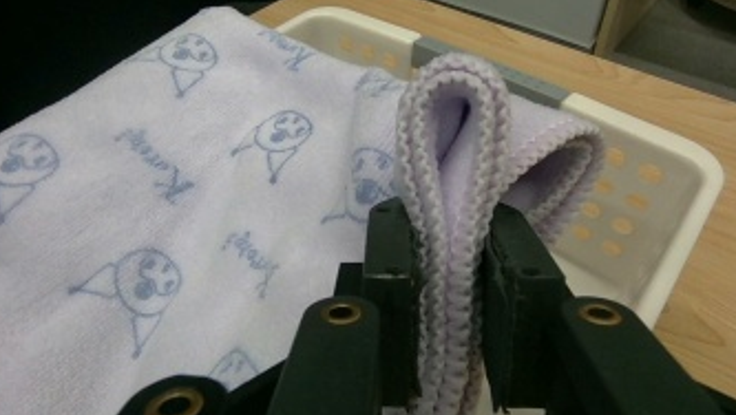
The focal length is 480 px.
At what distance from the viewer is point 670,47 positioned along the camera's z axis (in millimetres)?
1338

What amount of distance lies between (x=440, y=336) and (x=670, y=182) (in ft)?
0.45

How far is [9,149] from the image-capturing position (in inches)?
5.41

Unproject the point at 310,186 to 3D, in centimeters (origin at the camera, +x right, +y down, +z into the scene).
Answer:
(-1.5, -0.5, 12.7)

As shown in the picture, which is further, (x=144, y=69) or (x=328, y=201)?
(x=144, y=69)

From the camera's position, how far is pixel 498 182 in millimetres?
92

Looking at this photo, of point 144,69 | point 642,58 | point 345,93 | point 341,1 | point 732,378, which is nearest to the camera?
point 345,93

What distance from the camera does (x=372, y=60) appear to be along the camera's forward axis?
25.2 cm

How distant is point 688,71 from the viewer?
4.132ft

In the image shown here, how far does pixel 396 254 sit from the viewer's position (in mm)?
81

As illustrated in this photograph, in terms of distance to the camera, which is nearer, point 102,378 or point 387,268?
point 387,268

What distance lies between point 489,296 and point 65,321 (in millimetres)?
104

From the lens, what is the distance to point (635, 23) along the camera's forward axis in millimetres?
1426

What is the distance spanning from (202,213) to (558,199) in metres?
0.10

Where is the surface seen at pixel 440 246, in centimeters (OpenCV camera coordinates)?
(1.4, 0.7, 9.0)

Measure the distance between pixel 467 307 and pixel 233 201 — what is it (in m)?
0.08

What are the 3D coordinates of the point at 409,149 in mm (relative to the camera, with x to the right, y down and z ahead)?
(9, -12, 95)

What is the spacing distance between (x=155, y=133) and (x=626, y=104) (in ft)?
0.96

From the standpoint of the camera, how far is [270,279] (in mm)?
113

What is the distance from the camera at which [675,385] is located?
2.10 inches

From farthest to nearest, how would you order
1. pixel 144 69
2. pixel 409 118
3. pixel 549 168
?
pixel 144 69 → pixel 549 168 → pixel 409 118

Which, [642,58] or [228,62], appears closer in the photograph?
[228,62]

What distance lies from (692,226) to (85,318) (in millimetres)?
176
